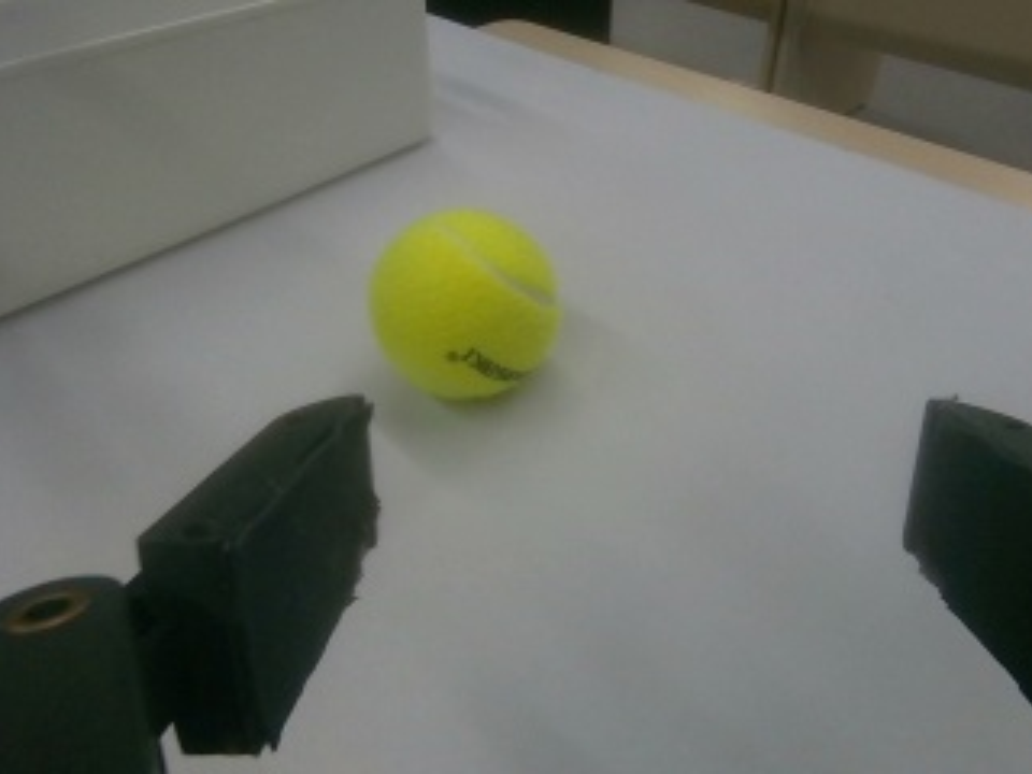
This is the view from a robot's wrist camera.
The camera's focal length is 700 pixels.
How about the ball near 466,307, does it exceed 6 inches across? nope
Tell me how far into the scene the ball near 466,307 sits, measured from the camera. Somewhere near 8.7 inches.
